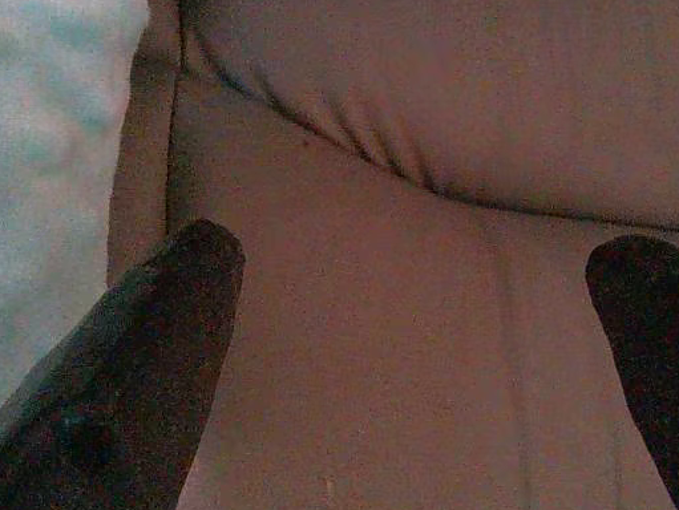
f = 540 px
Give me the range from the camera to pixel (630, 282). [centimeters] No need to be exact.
9 centimeters
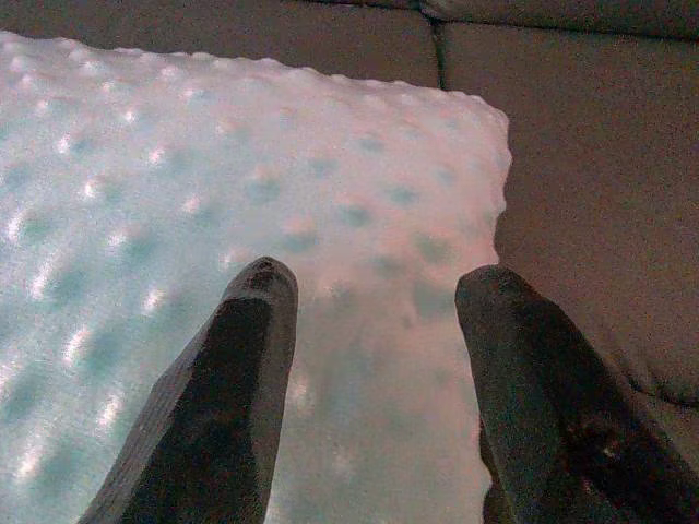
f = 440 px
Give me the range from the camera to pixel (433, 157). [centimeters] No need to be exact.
18 centimeters
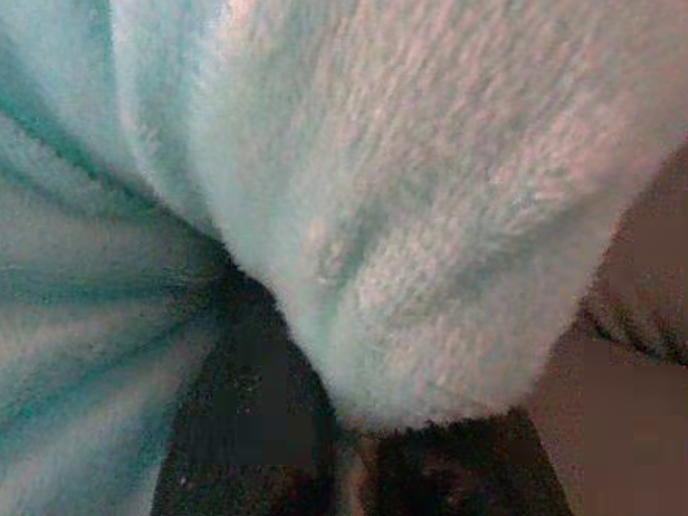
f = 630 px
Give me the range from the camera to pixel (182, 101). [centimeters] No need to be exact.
6 centimeters
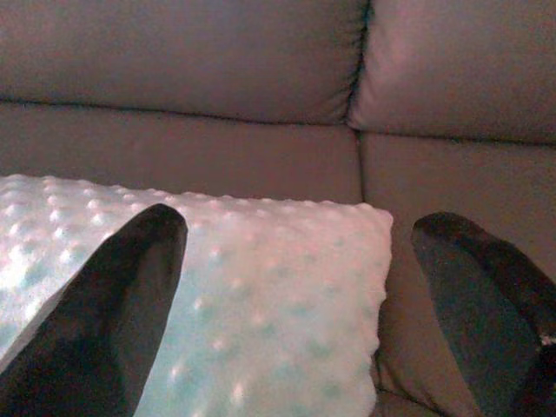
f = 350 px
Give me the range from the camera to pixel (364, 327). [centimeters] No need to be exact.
15 centimeters
